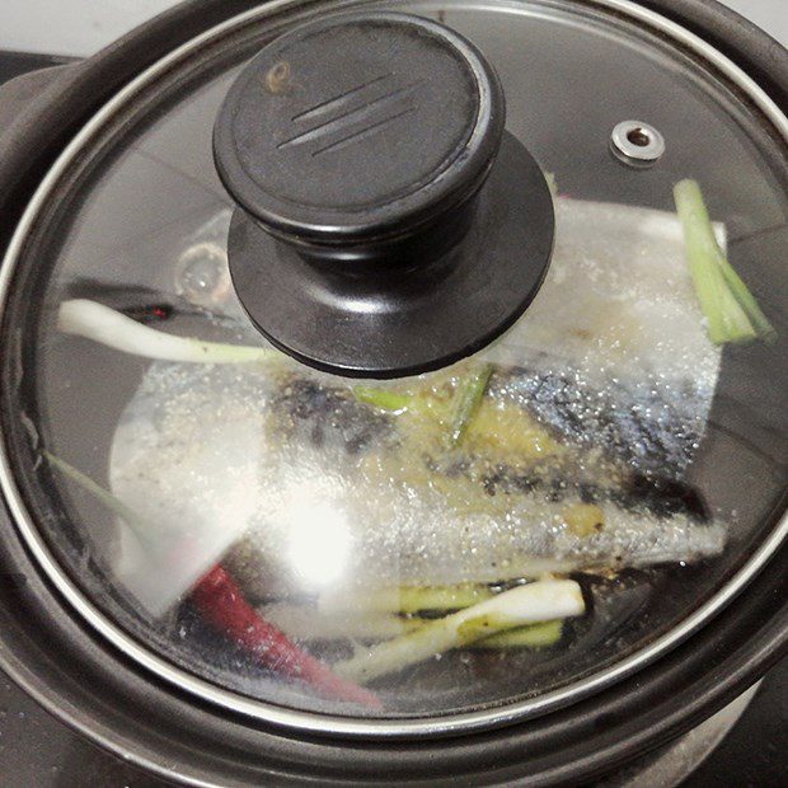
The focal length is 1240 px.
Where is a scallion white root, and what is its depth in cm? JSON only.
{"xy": [467, 628], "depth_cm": 29.1}
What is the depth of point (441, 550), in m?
0.297
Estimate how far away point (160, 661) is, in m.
0.284
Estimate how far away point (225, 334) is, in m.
0.318
